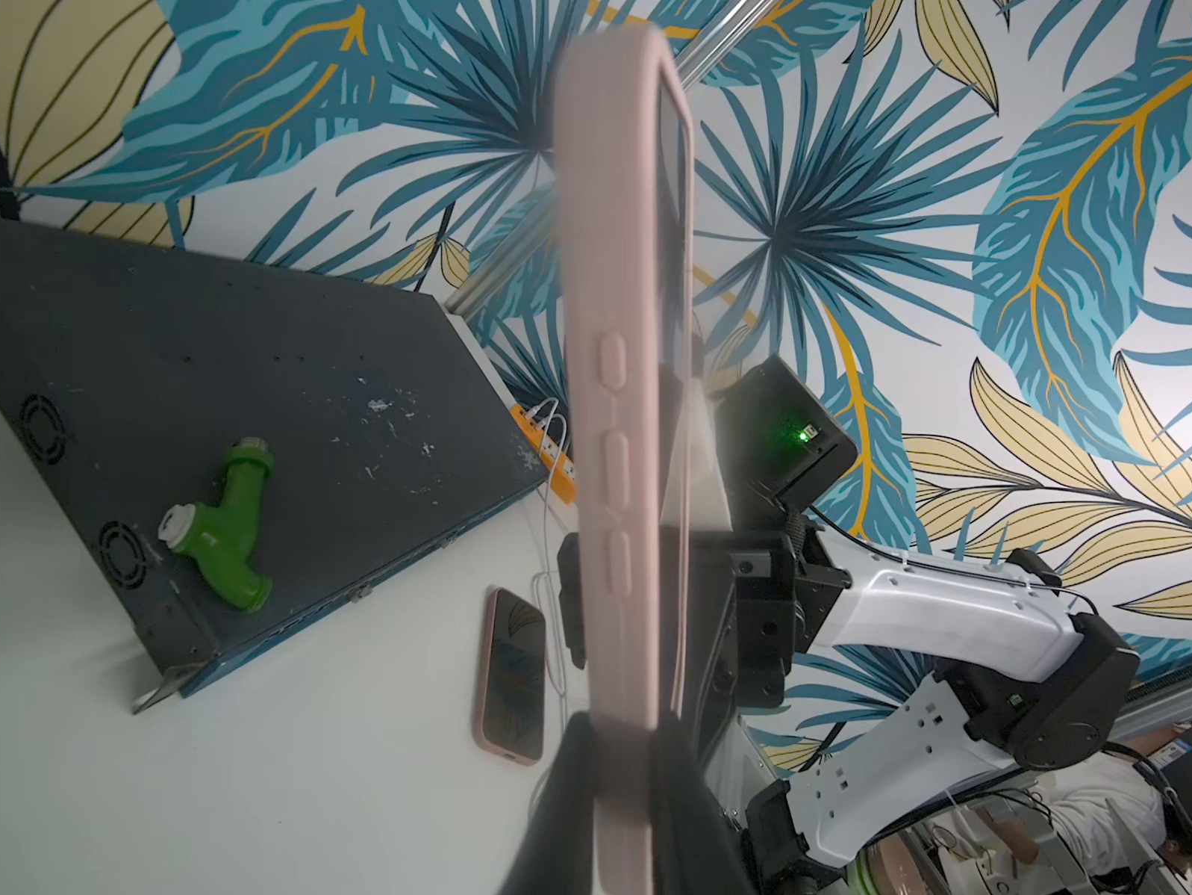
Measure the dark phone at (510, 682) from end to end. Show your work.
Actual size ≈ 14.6 cm
Edge pixels: (507, 757), (515, 595)
Apparent size = sqrt((515 - 507)^2 + (757 - 595)^2) = 162 px
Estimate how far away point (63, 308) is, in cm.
30.0
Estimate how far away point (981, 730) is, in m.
0.374
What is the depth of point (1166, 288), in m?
0.594
